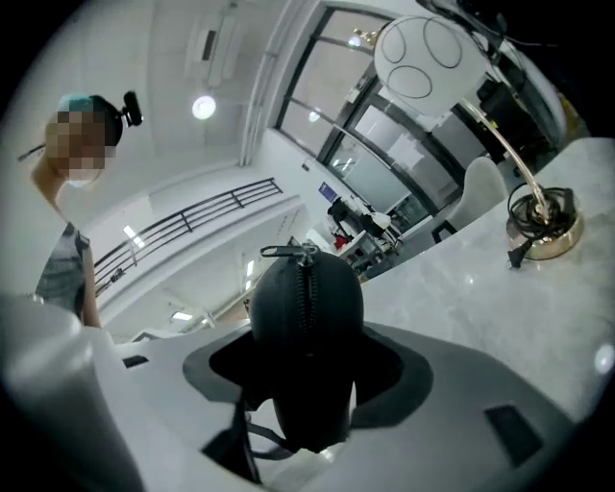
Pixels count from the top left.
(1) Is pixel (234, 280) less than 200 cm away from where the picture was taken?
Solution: no
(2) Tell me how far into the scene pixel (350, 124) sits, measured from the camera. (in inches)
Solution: roughly 90.9 in
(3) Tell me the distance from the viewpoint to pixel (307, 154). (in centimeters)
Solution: roughly 316.6 cm
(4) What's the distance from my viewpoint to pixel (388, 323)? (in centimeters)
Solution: roughly 29.1 cm
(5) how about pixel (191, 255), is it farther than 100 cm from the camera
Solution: yes
